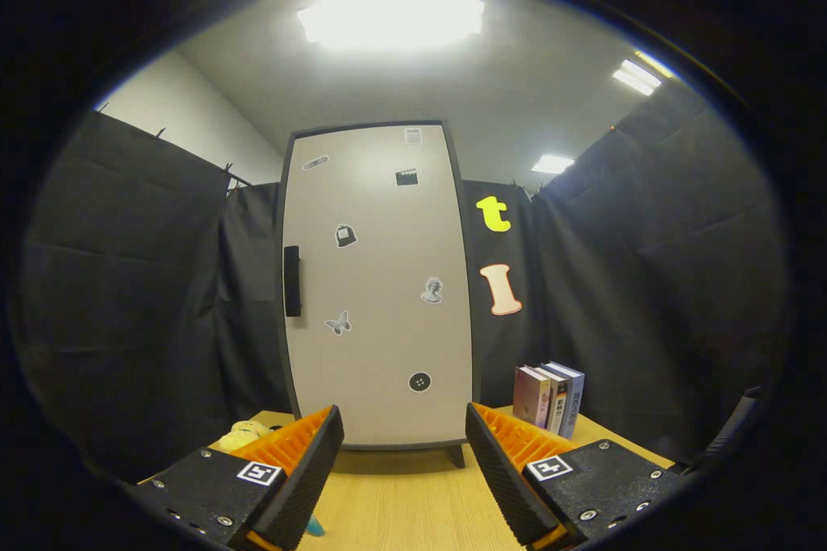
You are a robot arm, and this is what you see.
I'd like the distance from the camera to the tall white cabinet. In millimetres, please. Number only.
431
Please tell me the depth of the black handle as seen from the camera. In millimetres, please. Number only.
417
the tall white cabinet how wide
In millimetres, please. Number only.
316
